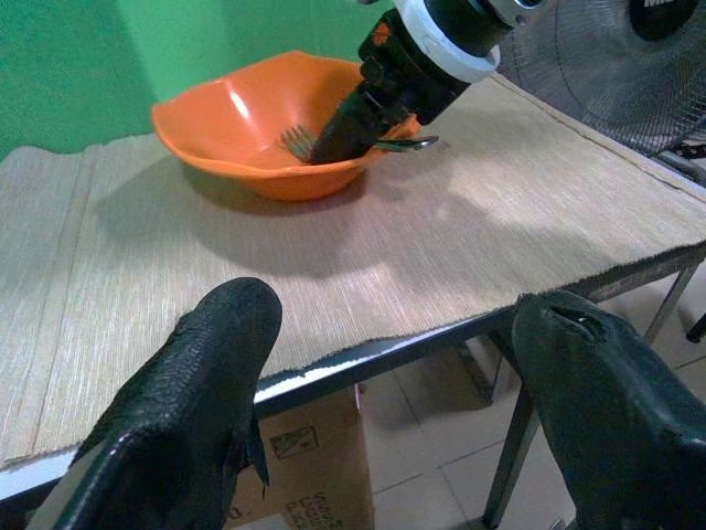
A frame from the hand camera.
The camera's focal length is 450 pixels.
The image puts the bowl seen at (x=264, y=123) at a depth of thirty-eight centimetres.
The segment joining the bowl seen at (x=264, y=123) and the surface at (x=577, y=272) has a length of twenty-seven centimetres.
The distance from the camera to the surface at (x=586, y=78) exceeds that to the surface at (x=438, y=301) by thirty-seven centimetres.
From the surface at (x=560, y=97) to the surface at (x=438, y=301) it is fifty-two centimetres.
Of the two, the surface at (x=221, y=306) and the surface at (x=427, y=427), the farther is the surface at (x=427, y=427).
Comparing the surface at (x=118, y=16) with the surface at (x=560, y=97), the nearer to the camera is the surface at (x=118, y=16).
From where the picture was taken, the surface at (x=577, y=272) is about twenty-six centimetres away.
